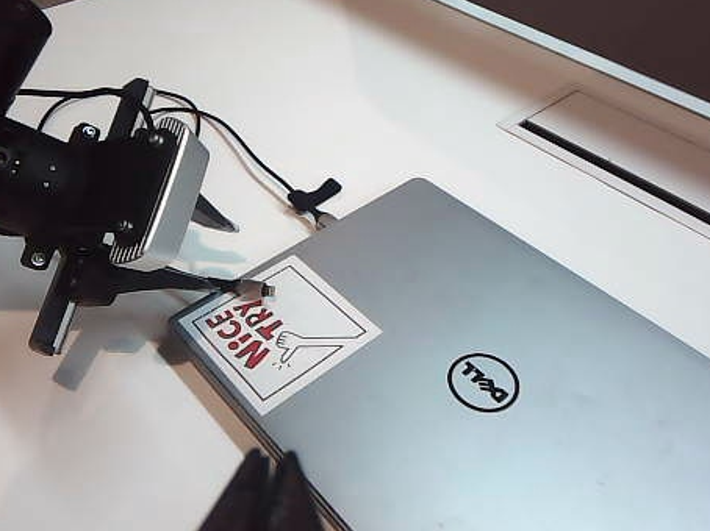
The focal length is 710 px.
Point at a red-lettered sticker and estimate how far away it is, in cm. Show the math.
Pixel: (272, 344)
Edge pixels: (219, 370), (335, 290)
Apparent size = √((335 − 219)² + (370 − 290)²) = 141 px
Physical size ≈ 9.0 cm
Distance = focal length × physical size ÷ apparent size = 710 × 9.0 ÷ 141 = 45.3 cm
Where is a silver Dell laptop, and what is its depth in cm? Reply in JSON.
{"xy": [487, 419], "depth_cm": 38.7}
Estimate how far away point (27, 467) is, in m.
0.383
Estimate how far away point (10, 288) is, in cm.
48.5
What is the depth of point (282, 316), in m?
0.442
